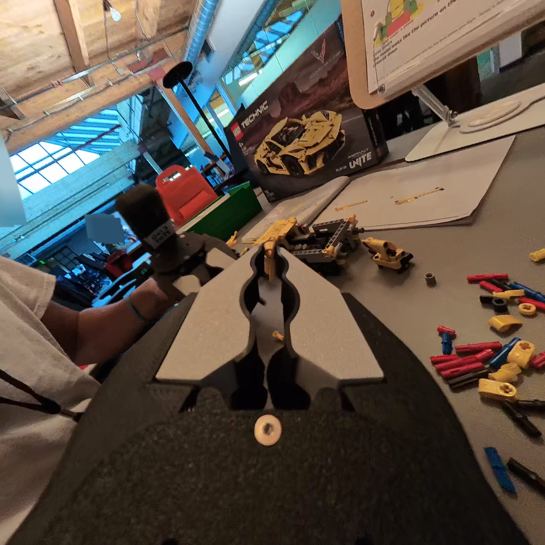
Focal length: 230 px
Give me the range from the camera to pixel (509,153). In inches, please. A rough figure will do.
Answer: roughly 11 in
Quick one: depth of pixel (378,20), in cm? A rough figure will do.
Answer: roughly 36 cm
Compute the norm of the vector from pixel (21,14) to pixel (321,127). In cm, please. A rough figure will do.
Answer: roughly 475 cm
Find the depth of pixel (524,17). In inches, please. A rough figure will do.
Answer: roughly 10 in
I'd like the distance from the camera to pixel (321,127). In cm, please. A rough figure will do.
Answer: roughly 53 cm
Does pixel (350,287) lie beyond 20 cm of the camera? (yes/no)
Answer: yes
